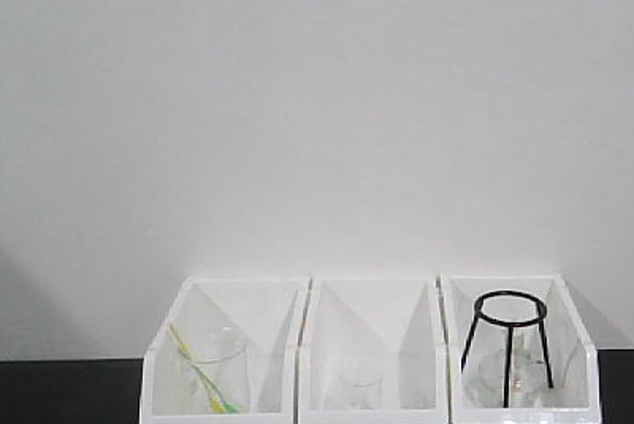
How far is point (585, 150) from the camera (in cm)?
92.2
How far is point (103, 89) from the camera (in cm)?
88.2
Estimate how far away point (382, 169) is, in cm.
92.6
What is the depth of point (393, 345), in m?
1.01
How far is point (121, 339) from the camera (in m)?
1.01
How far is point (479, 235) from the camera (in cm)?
96.2
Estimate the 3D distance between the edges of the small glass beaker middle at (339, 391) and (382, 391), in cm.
5.2
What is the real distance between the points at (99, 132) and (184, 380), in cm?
30.4
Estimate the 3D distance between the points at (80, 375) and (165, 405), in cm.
24.7
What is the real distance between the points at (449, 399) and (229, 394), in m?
0.28
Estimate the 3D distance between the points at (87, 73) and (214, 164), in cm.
16.8
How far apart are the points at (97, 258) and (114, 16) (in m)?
0.29
